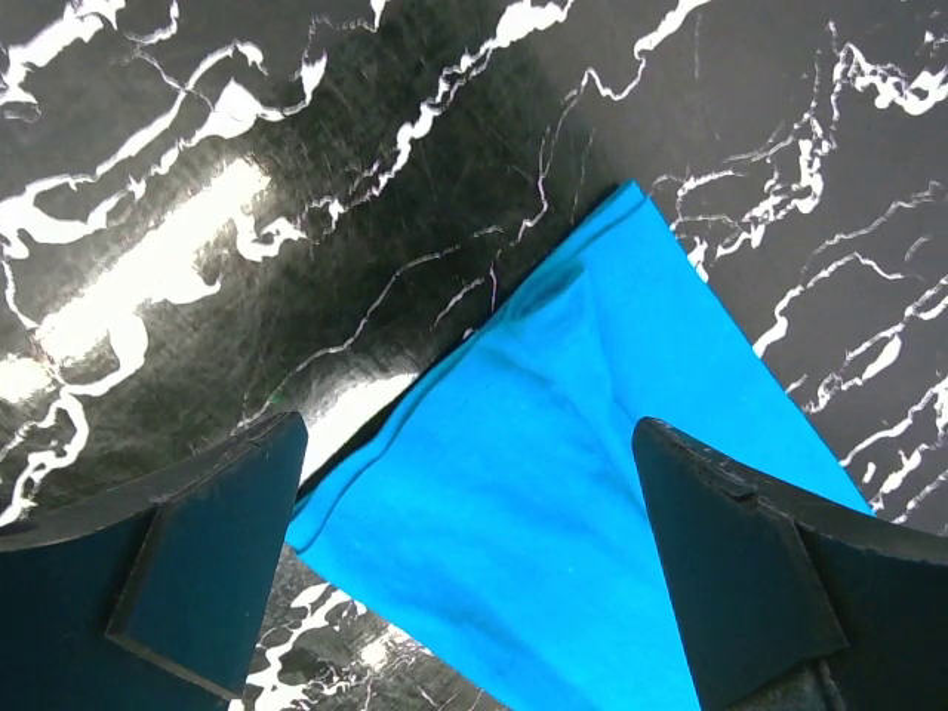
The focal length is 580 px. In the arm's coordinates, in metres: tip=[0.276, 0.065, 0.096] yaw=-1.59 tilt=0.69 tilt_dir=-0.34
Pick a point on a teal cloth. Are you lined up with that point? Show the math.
Teal cloth: pixel (485, 525)
Where the gripper would land if it went straight down: (414, 363)
Gap right in the picture: about 0.030 m
Gap up in the picture: about -0.072 m
Picture right, in the arm's axes = (cos(yaw), sin(yaw)) = (cos(-1.59), sin(-1.59)) = (-0.019, -1.000)
Picture up, in the arm's axes = (-sin(yaw), cos(yaw)) = (1.000, -0.019)
Move = gap right * picture right + gap up * picture up = 0.030 * (-0.019, -1.000) + (-0.072) * (1.000, -0.019) = (-0.073, -0.029) m
Target = tip + move = (0.276, 0.065) + (-0.073, -0.029) = (0.203, 0.036) m
Distance to move = sqrt((-0.073)^2 + (-0.029)^2) = 0.079 m
Lined up (within 0.02 m)? 0.079 >= 0.02, so no
